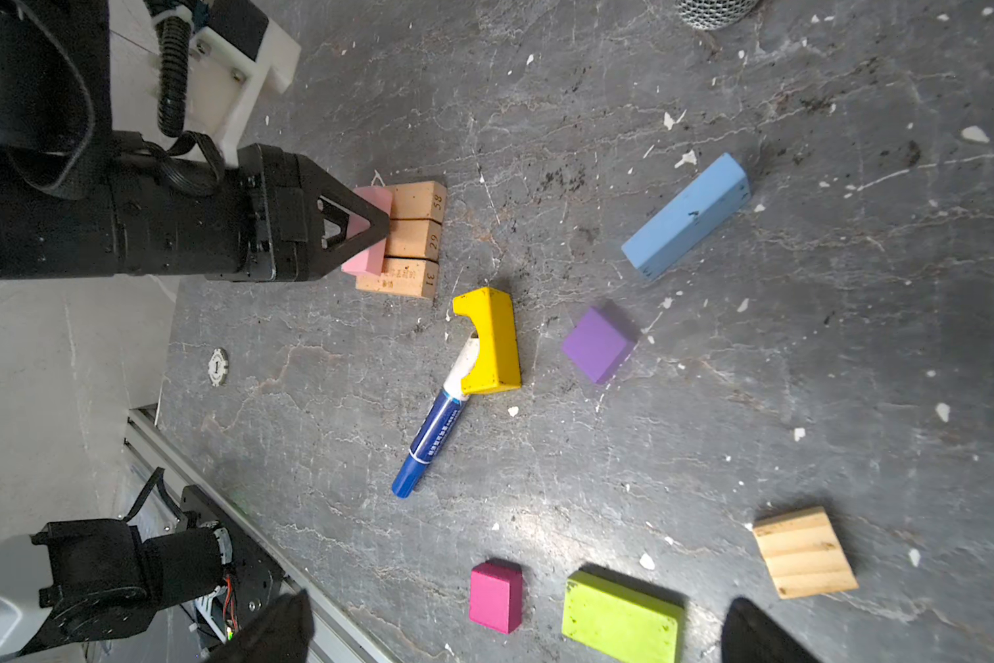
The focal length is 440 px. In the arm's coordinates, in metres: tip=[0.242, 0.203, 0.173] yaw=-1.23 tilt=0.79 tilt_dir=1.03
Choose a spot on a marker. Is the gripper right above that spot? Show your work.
Marker: pixel (434, 433)
Spot straight below the gripper: (677, 498)
Gap right in the image ≈ -0.154 m
Gap up in the image ≈ 0.030 m
Image right, in the arm's axes = (cos(yaw), sin(yaw)) = (cos(-1.23), sin(-1.23)) = (0.334, -0.942)
Image up, in the arm's axes = (-sin(yaw), cos(yaw)) = (0.942, 0.334)
Move = gap right × image right + gap up × image up = -0.154 × (0.334, -0.942) + 0.030 × (0.942, 0.334) = (-0.023, 0.155) m
Goal = tip + move = (0.242, 0.203) + (-0.023, 0.155) = (0.219, 0.358) m
Distance to move = √((-0.023)² + 0.155²) = 0.157 m
Lined up (within 0.02 m)? 0.157 ≥ 0.02, so no
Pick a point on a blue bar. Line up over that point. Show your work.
Blue bar: pixel (688, 214)
Spot straight below the gripper: (677, 498)
Gap right in the image ≈ 0.018 m
Gap up in the image ≈ 0.128 m
Image right, in the arm's axes = (cos(yaw), sin(yaw)) = (cos(-1.23), sin(-1.23)) = (0.334, -0.942)
Image up, in the arm's axes = (-sin(yaw), cos(yaw)) = (0.942, 0.334)
Move = gap right × image right + gap up × image up = 0.018 × (0.334, -0.942) + 0.128 × (0.942, 0.334) = (0.127, 0.026) m
Goal = tip + move = (0.242, 0.203) + (0.127, 0.026) = (0.369, 0.229) m
Distance to move = √(0.127² + 0.026²) = 0.130 m
Lined up to begin with (within 0.02 m)? 0.130 ≥ 0.02, so no
